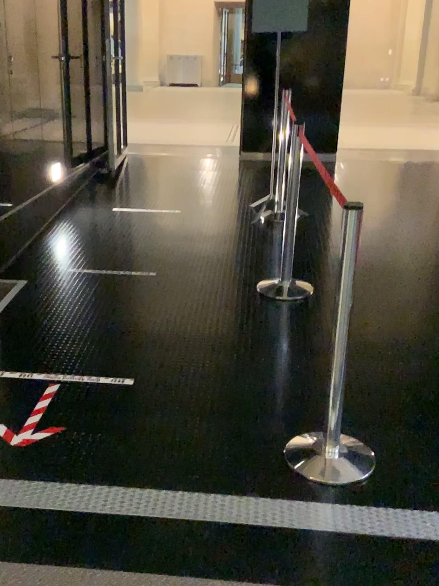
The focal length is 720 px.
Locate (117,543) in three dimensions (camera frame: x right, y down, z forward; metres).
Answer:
(-0.34, 0.83, 2.32)

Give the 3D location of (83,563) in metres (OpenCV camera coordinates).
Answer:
(-0.43, 0.86, 2.22)

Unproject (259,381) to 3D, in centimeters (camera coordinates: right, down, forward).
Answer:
(19, 42, 340)

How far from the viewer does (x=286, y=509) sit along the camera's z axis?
2500mm

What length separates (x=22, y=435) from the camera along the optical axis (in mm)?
2896

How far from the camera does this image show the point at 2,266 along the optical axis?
194 inches

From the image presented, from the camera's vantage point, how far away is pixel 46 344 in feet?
12.5

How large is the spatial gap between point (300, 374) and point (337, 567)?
4.23ft

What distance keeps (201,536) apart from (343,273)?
103cm

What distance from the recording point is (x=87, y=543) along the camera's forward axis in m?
2.31

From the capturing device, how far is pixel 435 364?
355cm

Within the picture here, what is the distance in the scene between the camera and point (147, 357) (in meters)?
3.64

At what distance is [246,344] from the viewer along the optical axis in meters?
3.76

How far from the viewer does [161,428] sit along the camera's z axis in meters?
3.00

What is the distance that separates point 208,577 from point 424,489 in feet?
3.06
